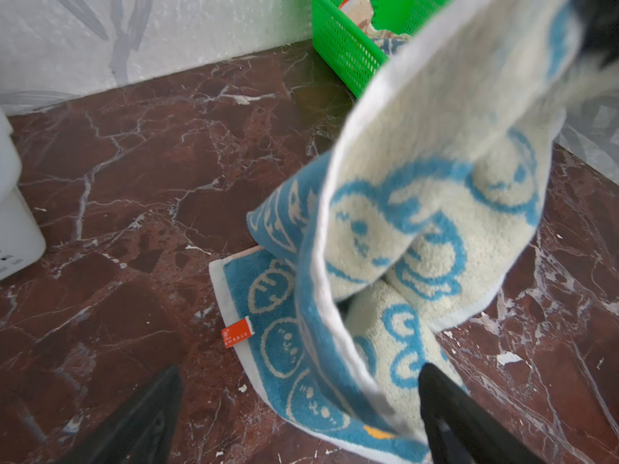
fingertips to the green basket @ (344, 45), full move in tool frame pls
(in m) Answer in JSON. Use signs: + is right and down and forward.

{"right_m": 0.073, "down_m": -0.146, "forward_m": 0.413}

